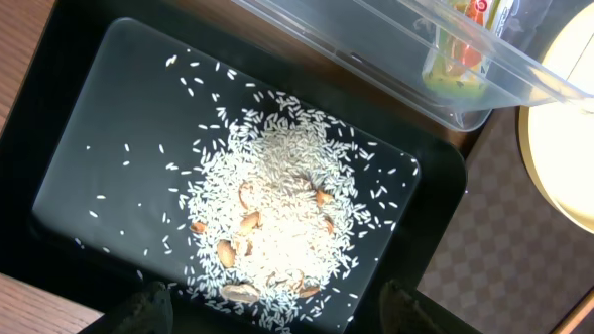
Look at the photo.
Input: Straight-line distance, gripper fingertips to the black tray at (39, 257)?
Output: 20.0 cm
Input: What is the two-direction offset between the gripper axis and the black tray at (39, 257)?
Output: left: 15.7 cm, down: 6.9 cm
